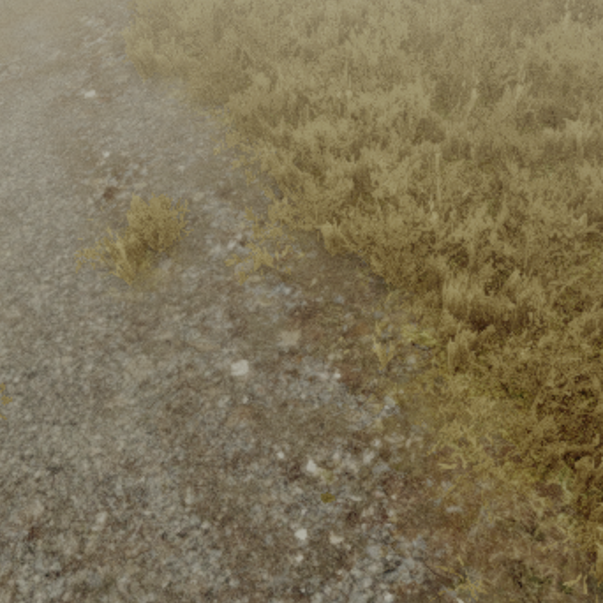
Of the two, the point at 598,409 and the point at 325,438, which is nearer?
the point at 598,409

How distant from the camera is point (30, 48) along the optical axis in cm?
881

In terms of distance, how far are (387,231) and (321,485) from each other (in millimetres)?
1874

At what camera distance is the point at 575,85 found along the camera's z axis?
5.31m

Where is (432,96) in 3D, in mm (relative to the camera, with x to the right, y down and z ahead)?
(1233, -1875, 5804)

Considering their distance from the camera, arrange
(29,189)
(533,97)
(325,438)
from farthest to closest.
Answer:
1. (29,189)
2. (533,97)
3. (325,438)

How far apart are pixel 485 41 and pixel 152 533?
577cm

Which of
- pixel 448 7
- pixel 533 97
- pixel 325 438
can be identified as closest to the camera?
pixel 325 438

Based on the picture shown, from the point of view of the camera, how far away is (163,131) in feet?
22.3

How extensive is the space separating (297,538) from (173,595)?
2.80 feet

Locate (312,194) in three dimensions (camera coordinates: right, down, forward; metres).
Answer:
(0.09, -0.85, 5.01)

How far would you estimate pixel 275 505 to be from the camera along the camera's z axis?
11.7ft

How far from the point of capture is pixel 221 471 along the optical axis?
3.80m

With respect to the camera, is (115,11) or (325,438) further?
(115,11)

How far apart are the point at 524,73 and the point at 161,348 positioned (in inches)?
156

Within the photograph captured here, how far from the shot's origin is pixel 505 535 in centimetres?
324

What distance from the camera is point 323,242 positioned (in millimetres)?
5173

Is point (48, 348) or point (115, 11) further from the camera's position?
point (115, 11)

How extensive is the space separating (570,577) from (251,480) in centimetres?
203

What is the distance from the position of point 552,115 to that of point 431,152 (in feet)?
3.92

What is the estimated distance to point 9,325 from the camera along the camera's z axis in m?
5.10

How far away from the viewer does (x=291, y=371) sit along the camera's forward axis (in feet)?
14.1

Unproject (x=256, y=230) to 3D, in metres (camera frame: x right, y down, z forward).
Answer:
(-0.42, -0.60, 5.30)
